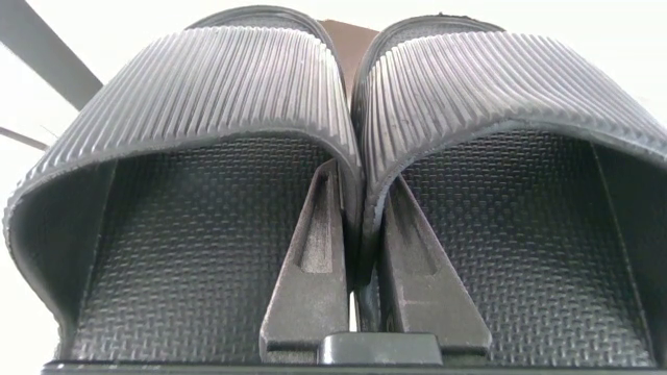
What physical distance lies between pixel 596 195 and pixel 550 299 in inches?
1.81

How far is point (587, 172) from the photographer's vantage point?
0.416 ft

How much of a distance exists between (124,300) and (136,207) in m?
0.032

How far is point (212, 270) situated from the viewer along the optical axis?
0.380 ft

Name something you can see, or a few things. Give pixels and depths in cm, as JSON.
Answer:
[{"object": "black slippers", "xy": [198, 240], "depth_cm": 12.0}]

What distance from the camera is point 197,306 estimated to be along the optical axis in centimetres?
11.1

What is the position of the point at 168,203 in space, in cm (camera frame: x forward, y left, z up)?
(12.5, 5.9, -0.7)

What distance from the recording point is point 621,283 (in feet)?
0.371

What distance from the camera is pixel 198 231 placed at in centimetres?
12.1

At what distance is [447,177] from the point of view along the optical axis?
0.126 metres

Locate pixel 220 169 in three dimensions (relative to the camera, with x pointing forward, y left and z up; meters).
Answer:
(0.126, 0.041, 0.006)

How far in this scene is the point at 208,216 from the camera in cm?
12.2

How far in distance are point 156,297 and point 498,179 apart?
128mm

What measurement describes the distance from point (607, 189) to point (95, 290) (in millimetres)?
185

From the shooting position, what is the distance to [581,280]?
0.112 metres
